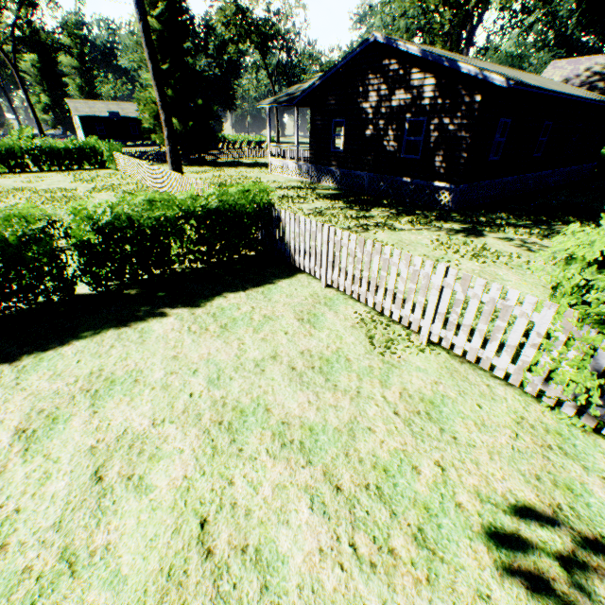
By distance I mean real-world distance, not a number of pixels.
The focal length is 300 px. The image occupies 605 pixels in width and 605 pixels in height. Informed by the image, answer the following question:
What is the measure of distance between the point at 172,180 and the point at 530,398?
14.3m

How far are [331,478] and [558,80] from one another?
56.5 metres

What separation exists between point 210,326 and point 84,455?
254cm

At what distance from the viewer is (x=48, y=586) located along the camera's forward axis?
231 centimetres

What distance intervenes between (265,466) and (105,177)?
24095 millimetres

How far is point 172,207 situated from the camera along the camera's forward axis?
19.8ft

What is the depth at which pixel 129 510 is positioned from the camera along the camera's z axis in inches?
109

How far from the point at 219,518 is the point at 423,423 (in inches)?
95.9

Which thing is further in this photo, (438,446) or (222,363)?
(222,363)

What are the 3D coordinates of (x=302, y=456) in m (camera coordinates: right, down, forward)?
(0.01, 1.66, 3.26)

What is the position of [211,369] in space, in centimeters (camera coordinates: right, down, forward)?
(-133, 97, 441)

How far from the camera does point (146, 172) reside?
1648 cm

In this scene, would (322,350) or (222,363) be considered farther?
(322,350)

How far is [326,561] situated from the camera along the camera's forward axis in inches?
97.2

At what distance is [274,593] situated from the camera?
229cm

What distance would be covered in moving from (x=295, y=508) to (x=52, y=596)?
191cm

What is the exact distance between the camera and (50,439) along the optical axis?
3398 millimetres

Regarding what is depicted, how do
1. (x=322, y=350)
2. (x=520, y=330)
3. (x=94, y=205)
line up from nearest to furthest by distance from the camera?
(x=520, y=330) < (x=322, y=350) < (x=94, y=205)

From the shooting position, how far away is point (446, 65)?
1137 cm

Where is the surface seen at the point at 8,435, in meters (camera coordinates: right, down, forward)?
(-3.34, 1.51, 3.43)

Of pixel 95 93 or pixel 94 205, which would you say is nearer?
pixel 94 205

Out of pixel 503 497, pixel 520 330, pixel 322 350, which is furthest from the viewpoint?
pixel 322 350

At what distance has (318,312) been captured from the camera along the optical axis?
5820mm
